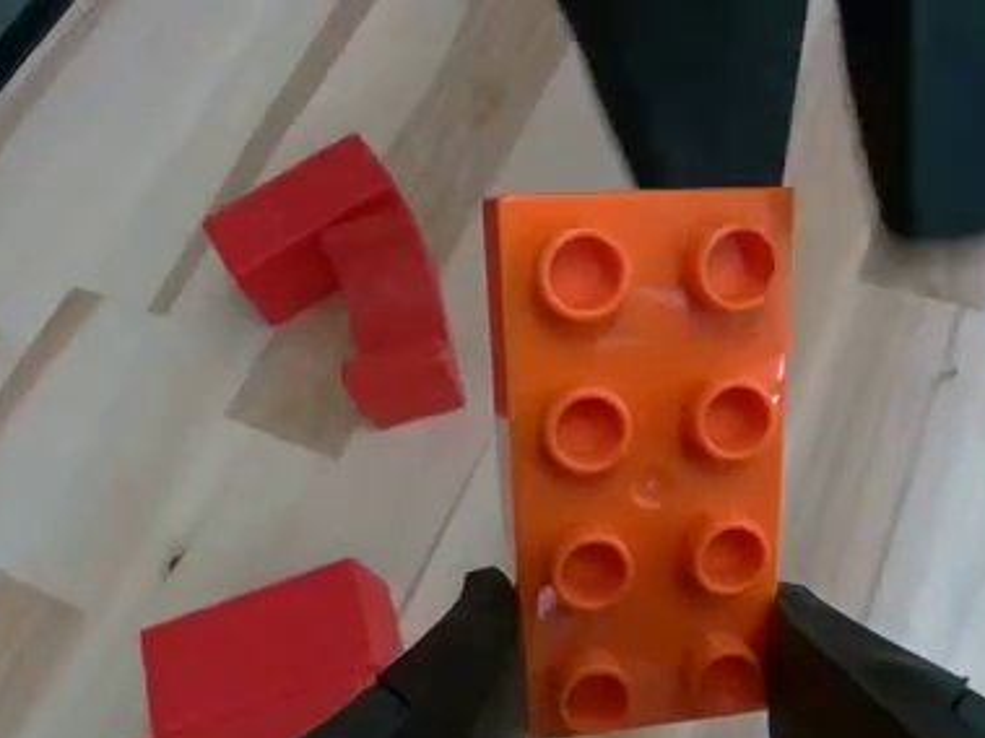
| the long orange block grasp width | 0.03 m |
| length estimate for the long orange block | 0.06 m |
